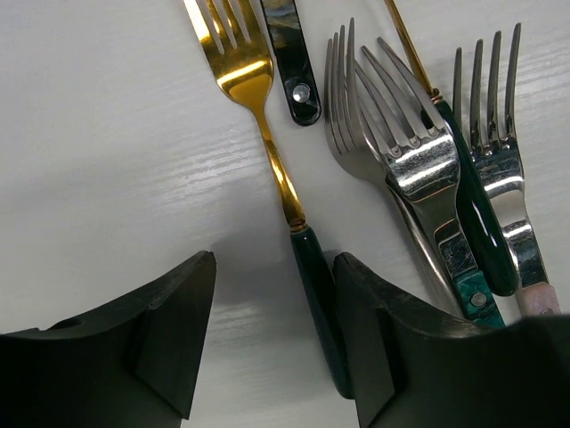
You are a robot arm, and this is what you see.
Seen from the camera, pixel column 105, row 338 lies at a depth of 6.2 centimeters.
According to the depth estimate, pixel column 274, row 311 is 15.1 centimeters from the camera.
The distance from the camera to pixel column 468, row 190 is 12.9 centimeters.
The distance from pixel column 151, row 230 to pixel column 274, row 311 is 6.3 centimeters.
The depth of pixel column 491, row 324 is 14.0 centimeters.
